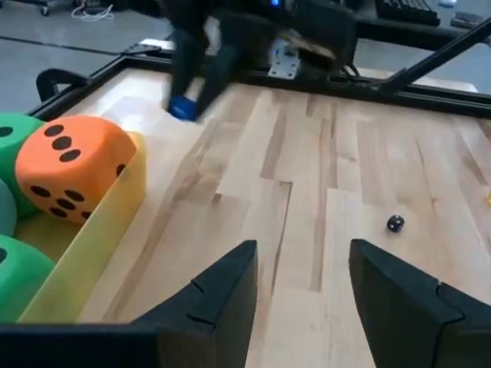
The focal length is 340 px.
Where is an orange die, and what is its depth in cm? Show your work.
Position in the image: (77, 152)
Opposite edges: (37, 206), (101, 118)
Size in pixels = sqrt((101 - 37)^2 + (206 - 118)^2) = 109 px
True size: about 10.2 cm
Distance from the camera = focal length * true size / size in pixels = 340 * 10.2 / 109 = 31.8 cm
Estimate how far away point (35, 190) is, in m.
0.30
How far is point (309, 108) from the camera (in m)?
0.59
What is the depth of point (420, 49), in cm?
93.4
